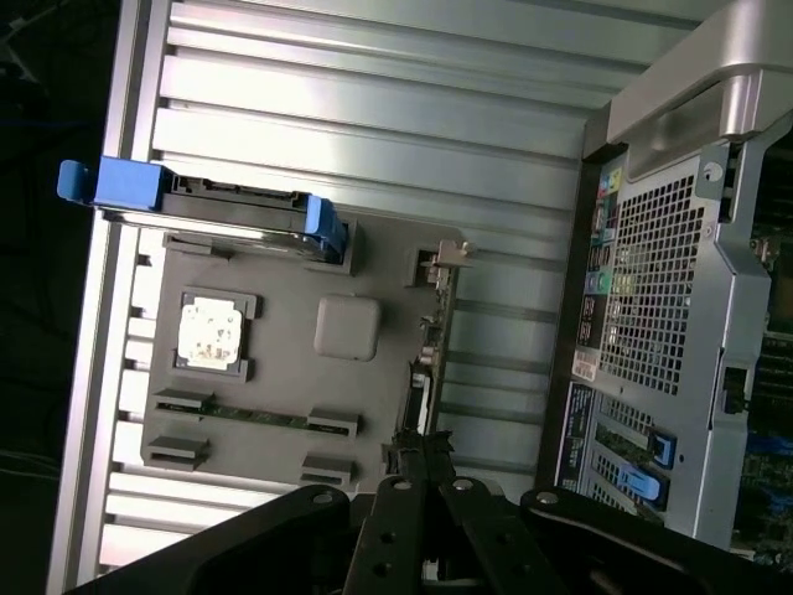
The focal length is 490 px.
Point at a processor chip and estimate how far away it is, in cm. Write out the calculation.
Pixel: (211, 325)
Opposite edges: (206, 368), (213, 299)
Size in the image = sqrt((213 - 206)^2 + (368 - 299)^2) = 69 px
Physical size: about 5.0 cm
Depth = focal length * physical size / size in the image = 490 * 5.0 / 69 = 35.5 cm
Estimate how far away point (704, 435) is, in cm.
20.9
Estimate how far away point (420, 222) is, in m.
0.367
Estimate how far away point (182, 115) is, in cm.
36.9
